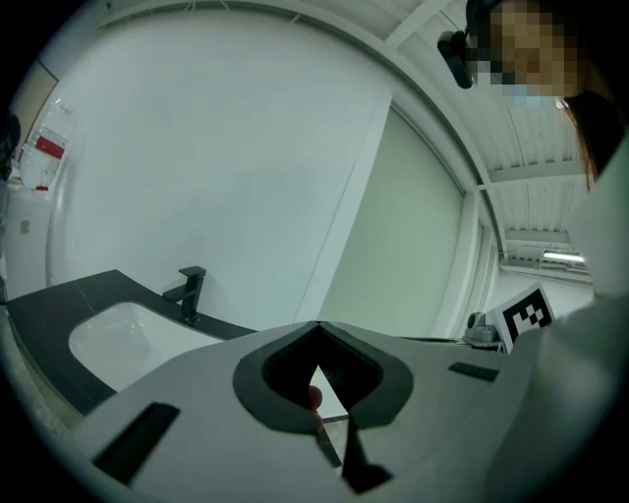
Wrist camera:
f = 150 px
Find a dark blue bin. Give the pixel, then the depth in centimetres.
No dark blue bin in view.
what depth is the spot at (245, 231) at
(Unit: centimetres)
47.8 cm.
Find the distance between the black faucet and the camera. (Unit: centimetres)
34.8 cm.
